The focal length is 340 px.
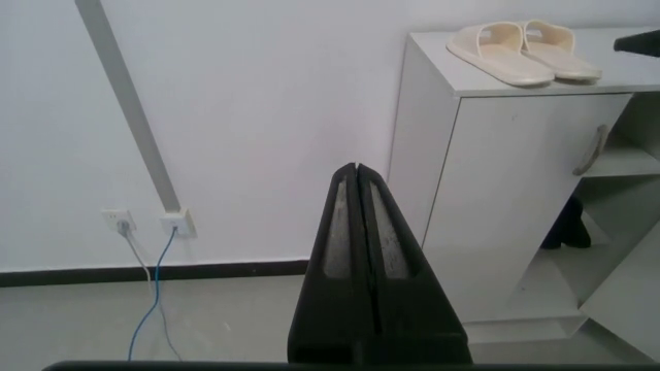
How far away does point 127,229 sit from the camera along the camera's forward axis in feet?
2.513

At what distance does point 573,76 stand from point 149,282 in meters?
0.978

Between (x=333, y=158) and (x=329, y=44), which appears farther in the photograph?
(x=333, y=158)

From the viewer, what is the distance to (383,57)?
578 mm

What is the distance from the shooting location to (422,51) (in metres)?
0.480

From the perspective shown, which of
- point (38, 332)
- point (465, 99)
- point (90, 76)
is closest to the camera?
point (465, 99)

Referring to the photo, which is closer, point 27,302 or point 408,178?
point 408,178

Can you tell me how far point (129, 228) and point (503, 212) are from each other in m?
0.771

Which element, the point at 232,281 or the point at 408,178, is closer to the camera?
the point at 408,178

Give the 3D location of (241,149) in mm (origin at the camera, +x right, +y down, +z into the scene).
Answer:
(-169, -80, 666)

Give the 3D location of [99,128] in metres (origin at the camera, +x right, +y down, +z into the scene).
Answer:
(-0.419, -0.114, 0.613)

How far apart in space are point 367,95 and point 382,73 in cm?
4.6

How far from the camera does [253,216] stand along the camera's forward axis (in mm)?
777

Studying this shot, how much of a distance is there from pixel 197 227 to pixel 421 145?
1.793 ft

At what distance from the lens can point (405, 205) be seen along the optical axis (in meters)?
0.606

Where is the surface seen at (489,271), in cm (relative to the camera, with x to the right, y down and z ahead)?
(30.1, 15.1, 61.8)

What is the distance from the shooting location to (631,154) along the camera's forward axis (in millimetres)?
570

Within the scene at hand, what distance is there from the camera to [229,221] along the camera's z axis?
0.781 metres

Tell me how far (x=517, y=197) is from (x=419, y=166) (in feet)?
0.486

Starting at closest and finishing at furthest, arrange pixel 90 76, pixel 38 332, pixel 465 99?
pixel 465 99 < pixel 90 76 < pixel 38 332

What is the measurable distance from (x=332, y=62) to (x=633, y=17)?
0.546m

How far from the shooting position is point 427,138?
0.483m

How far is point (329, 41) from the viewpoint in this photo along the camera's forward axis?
55.6 centimetres
